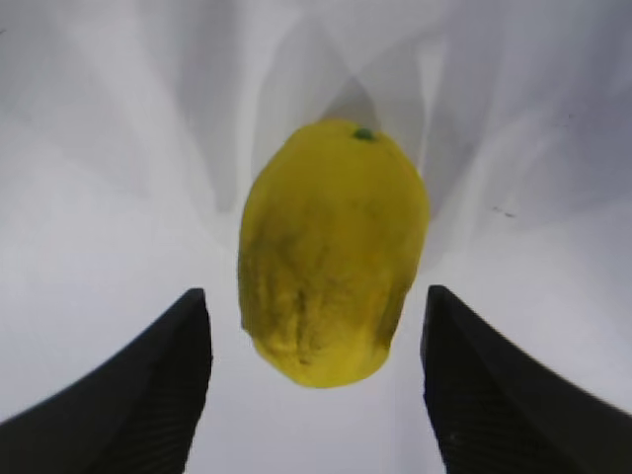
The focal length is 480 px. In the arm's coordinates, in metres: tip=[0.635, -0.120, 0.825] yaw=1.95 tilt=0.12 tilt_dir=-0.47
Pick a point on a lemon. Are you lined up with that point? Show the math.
Lemon: pixel (330, 252)
Spot straight below the gripper: (313, 320)
Error right in the picture ≈ 0.003 m
Error up in the picture ≈ 0.028 m
Picture right, in the arm's axes = (cos(yaw), sin(yaw)) = (cos(1.95), sin(1.95)) = (-0.370, 0.929)
Picture up, in the arm's axes = (-sin(yaw), cos(yaw)) = (-0.929, -0.370)
Move = error right × picture right + error up × picture up = 0.003 × (-0.370, 0.929) + 0.028 × (-0.929, -0.370) = (-0.027, -0.008) m
Target = tip + move = (0.635, -0.120) + (-0.027, -0.008) = (0.608, -0.128) m
Length of the move = √((-0.027)² + (-0.008)²) = 0.028 m
Lined up (within 0.02 m)? 0.028 ≥ 0.02, so no
